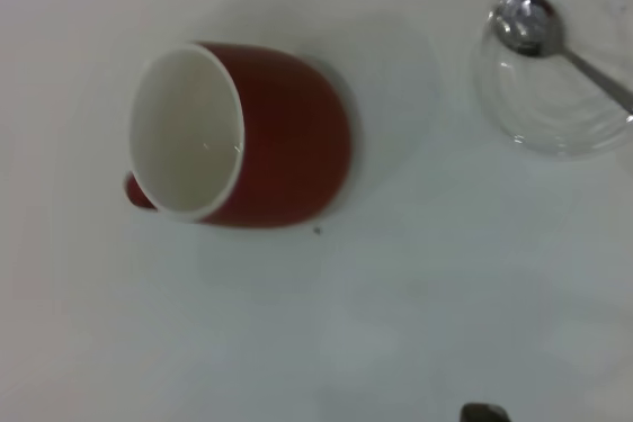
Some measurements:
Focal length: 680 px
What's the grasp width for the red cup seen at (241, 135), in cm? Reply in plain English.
The estimated width of the red cup seen at (241, 135) is 11.2 centimetres.
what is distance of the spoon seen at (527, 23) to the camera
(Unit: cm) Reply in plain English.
From the viewpoint of this photo, the spoon seen at (527, 23) is 31.6 centimetres away.
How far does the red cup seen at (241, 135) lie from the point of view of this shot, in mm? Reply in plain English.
Measured from the camera, the red cup seen at (241, 135) is 304 millimetres away.
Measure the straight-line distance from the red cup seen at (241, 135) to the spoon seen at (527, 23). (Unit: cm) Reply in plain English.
The real-world distance between the red cup seen at (241, 135) and the spoon seen at (527, 23) is approximately 14.0 centimetres.
